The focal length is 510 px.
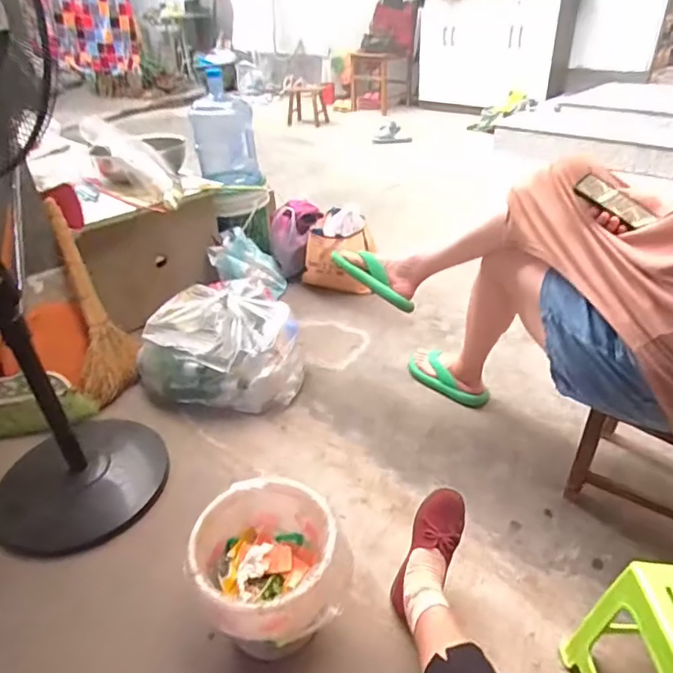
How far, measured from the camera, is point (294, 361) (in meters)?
1.485

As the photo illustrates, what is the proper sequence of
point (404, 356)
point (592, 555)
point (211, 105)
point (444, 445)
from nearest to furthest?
point (592, 555), point (444, 445), point (404, 356), point (211, 105)

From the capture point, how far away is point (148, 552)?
3.958 ft

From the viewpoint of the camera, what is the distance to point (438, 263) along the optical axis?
119.8 centimetres

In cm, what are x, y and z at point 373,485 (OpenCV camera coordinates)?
(8.8, 35.3, 120.1)

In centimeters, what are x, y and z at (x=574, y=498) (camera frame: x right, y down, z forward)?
(52.3, 35.7, 111.6)

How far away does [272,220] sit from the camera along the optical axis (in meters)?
2.128

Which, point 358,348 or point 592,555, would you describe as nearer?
point 592,555

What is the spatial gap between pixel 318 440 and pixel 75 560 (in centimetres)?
61.6

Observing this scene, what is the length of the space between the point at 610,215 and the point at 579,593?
69.7 cm

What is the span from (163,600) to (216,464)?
0.328 metres

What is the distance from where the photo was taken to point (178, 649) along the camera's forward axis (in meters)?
0.898

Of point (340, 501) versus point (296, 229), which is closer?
point (340, 501)

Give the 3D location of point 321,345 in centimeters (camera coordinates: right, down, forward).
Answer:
(-4.8, 3.0, 166.3)

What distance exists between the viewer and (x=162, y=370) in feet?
4.571

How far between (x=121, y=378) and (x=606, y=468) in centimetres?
135.9

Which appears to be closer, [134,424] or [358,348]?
[134,424]

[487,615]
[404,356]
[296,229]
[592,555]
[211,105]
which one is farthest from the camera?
[296,229]

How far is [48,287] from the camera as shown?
1.505 metres

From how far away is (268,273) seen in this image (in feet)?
6.543

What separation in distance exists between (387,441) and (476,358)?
32.1 centimetres

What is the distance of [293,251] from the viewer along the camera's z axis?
199.2 cm

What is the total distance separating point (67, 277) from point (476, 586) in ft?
4.494
